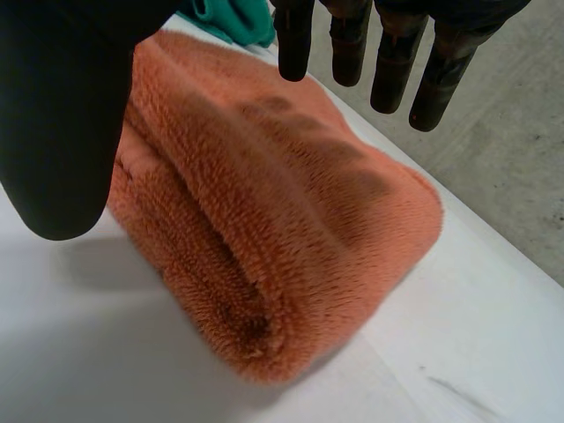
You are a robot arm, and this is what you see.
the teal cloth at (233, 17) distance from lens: 0.529 metres.
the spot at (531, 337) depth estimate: 0.281 metres.
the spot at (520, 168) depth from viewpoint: 0.573 metres.
